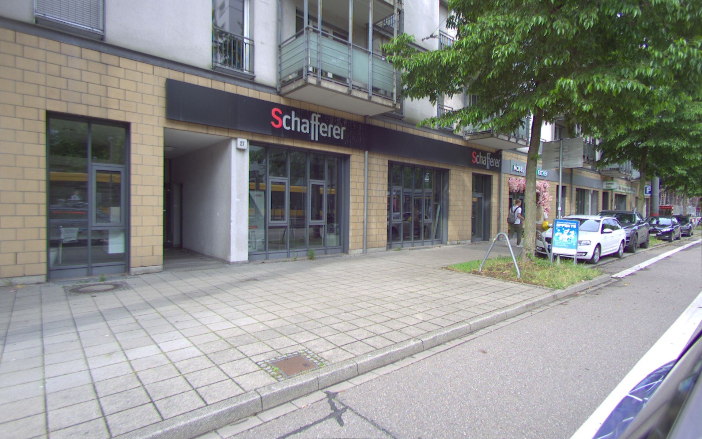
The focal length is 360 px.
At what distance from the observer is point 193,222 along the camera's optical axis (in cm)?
1086

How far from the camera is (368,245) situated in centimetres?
1160

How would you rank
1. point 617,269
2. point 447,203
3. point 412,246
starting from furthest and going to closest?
1. point 447,203
2. point 412,246
3. point 617,269

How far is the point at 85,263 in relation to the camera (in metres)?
7.16

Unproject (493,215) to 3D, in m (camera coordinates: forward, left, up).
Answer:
(16.75, -6.81, 0.00)

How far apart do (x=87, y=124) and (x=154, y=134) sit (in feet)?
3.89

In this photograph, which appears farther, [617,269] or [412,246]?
[412,246]

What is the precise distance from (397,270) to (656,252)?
12.6 meters

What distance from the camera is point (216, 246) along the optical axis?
9.48m

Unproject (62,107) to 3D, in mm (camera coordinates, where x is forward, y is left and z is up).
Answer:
(6544, 5121, 1869)

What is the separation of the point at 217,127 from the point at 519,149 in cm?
1537

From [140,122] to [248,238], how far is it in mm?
3366

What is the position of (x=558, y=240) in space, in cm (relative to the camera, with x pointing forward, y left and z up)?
(959, -561, -65)

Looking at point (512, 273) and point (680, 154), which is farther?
point (680, 154)

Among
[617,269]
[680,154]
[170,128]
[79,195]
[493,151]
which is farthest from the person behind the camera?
[680,154]

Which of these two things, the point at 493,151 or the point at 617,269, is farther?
the point at 493,151

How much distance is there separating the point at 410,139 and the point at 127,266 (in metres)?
9.17

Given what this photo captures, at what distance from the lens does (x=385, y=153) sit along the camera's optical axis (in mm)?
12001

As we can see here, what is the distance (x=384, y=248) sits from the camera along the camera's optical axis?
1208cm

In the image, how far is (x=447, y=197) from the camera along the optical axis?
14752 mm

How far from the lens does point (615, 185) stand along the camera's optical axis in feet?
90.2

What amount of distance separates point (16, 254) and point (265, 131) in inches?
209

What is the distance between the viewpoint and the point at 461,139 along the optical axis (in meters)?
14.9
